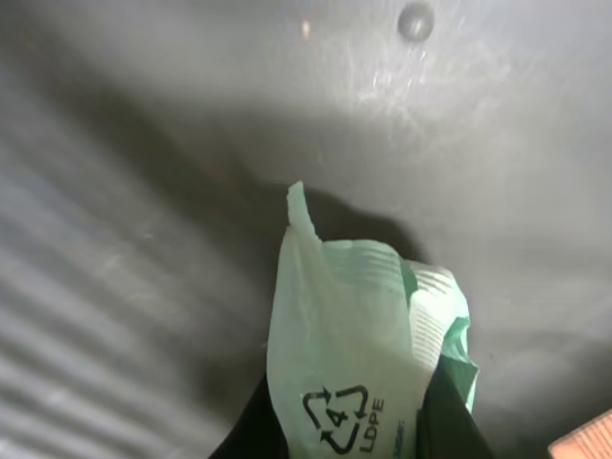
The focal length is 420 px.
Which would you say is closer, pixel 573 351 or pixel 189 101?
pixel 189 101

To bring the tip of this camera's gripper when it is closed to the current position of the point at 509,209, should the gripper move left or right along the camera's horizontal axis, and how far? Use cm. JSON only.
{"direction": "right", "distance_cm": 4.0}

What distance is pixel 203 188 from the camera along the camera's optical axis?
0.289 ft

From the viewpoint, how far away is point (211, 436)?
12.2cm

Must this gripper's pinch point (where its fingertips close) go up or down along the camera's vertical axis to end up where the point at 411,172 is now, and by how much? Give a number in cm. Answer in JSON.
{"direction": "up", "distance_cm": 4.7}

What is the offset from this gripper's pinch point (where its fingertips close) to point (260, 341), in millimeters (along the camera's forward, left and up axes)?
(13, 20, 6)

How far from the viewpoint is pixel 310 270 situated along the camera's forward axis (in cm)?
7.0

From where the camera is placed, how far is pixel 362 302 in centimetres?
6.8

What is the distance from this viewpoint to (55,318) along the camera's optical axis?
10.0 centimetres

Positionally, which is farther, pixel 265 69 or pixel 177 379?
pixel 177 379

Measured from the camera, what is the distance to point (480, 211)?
95mm

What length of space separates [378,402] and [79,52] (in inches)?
3.01

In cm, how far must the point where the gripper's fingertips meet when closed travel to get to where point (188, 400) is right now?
4.7

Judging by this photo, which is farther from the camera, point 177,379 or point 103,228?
point 177,379

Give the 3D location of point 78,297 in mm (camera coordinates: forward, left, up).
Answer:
(98, 50, -15)

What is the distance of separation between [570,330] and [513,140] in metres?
0.065

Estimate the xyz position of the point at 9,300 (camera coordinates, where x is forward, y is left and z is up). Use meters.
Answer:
(0.097, 0.064, -0.015)

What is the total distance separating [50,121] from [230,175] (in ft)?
0.108

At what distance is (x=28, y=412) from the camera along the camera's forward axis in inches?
4.41

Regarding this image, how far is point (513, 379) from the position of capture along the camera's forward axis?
121 mm

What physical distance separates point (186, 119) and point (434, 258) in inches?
2.51

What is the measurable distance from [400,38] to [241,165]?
0.040 meters

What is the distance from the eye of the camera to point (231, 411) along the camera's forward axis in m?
0.118

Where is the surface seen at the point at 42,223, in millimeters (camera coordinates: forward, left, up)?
(89, 53, 1)

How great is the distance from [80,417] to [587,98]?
146 mm
